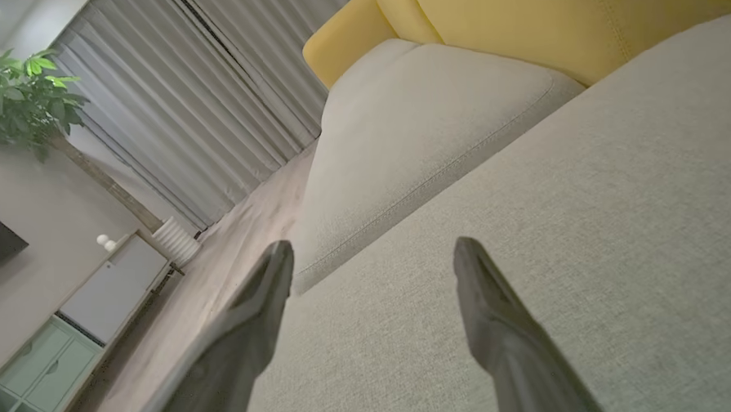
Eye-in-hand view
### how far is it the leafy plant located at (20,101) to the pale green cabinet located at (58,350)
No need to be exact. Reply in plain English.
The distance from the leafy plant located at (20,101) to the pale green cabinet located at (58,350) is 1.8 m.

